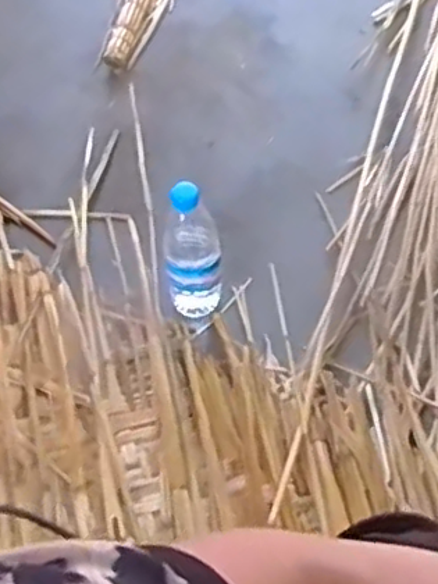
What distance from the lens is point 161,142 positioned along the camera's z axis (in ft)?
3.960

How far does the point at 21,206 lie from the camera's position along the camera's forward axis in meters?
1.178

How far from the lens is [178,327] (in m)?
1.026

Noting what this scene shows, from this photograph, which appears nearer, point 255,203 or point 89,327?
point 89,327

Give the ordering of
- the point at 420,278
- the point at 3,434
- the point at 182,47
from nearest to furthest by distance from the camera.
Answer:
the point at 3,434 < the point at 420,278 < the point at 182,47

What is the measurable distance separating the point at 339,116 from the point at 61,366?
601mm

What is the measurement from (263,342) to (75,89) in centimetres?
54.8

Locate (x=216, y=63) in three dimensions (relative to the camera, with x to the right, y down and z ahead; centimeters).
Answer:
(-0.5, -39.2, 135.3)

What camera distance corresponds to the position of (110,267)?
1.120 meters

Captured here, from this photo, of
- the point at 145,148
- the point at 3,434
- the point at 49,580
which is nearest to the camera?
the point at 49,580

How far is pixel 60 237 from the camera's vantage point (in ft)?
3.630

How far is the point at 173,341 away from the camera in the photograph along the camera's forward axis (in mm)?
1005

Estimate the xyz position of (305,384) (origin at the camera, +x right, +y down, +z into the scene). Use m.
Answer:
(0.102, 0.109, 0.961)

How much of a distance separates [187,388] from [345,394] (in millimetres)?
187

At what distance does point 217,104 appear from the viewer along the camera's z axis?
129.0 centimetres

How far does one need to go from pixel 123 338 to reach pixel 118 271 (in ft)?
0.470

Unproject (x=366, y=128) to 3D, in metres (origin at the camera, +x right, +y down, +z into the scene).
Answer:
(0.225, -0.251, 1.223)

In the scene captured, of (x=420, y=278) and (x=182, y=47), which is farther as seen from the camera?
(x=182, y=47)

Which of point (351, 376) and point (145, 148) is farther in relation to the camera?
point (145, 148)

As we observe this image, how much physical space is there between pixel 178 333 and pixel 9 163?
0.428 meters

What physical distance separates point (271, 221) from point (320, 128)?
20.7 centimetres

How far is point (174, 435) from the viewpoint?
3.047ft

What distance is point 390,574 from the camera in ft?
1.099
